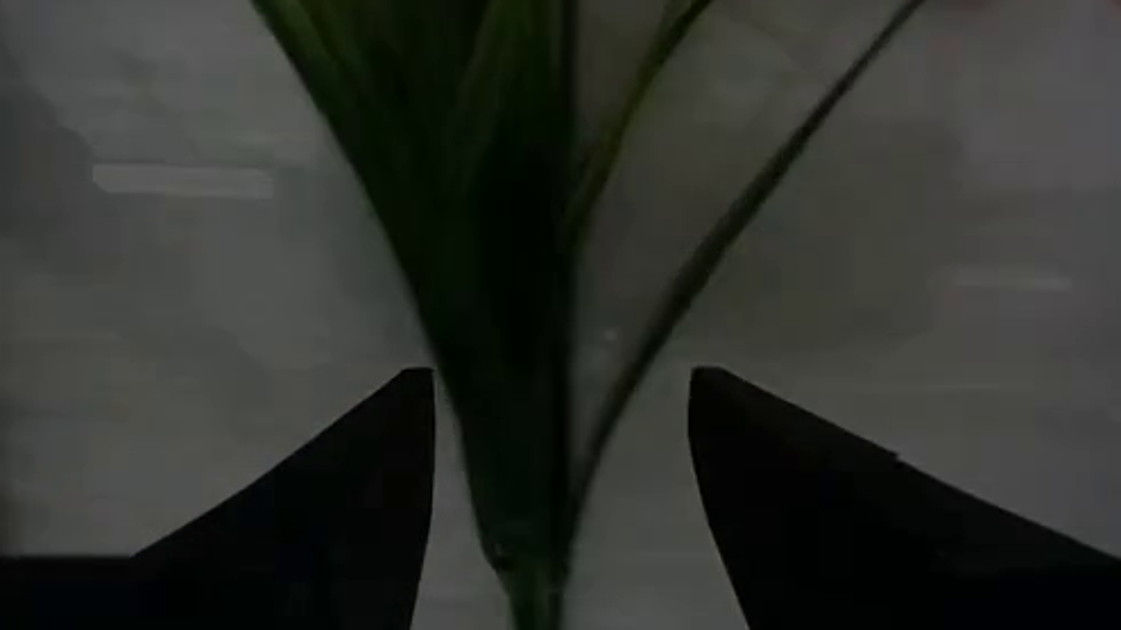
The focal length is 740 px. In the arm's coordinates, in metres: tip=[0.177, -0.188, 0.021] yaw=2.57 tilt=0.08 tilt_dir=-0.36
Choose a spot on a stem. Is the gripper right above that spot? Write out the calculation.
Stem: at (696, 273)
Where the gripper would land: (564, 322)
Error right in the picture: about 0.022 m
Error up in the picture: about 0.010 m
Picture right, in the arm's axes = (cos(yaw), sin(yaw)) = (cos(2.57), sin(2.57)) = (-0.841, 0.541)
Picture up, in the arm's axes = (-sin(yaw), cos(yaw)) = (-0.541, -0.841)
Move = error right * picture right + error up * picture up = 0.022 * (-0.841, 0.541) + 0.010 * (-0.541, -0.841) = (-0.024, 0.003) m
Goal = tip + move = (0.177, -0.188) + (-0.024, 0.003) = (0.153, -0.185) m
Distance to move = sqrt((-0.024)^2 + 0.003^2) = 0.024 m
Lined up (within 0.02 m)? 0.024 >= 0.02, so no
